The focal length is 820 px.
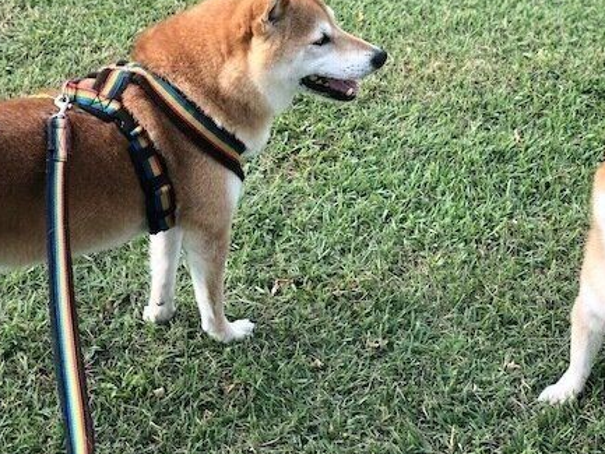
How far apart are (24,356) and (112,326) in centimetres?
36

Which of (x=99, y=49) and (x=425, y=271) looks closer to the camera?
(x=425, y=271)

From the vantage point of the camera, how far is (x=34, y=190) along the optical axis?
247cm

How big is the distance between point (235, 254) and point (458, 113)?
4.97ft

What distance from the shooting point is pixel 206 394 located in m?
3.12

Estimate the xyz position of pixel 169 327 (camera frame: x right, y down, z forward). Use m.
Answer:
(-0.54, 0.41, 3.35)

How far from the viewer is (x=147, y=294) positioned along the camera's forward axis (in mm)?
3444

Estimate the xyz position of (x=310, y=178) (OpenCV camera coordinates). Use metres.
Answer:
(0.04, -0.24, 3.96)

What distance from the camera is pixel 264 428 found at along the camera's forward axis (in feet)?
9.95

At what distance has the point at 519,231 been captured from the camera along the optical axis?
3.78m

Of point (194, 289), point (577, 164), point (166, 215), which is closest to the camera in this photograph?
point (166, 215)

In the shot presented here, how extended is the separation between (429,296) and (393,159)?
85 centimetres

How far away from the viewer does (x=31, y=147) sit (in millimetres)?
2467

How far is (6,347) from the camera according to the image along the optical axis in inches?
125

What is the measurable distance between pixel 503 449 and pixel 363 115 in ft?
6.28

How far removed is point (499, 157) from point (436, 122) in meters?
0.38

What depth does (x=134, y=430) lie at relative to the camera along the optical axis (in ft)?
9.86

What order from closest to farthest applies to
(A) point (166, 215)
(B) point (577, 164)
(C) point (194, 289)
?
(A) point (166, 215) < (C) point (194, 289) < (B) point (577, 164)

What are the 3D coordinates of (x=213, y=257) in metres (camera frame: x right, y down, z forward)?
(-0.33, 0.11, 3.01)

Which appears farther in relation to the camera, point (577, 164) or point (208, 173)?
point (577, 164)

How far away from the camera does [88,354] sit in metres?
3.23

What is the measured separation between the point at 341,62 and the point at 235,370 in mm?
1243

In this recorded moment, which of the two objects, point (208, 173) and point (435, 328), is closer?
point (208, 173)
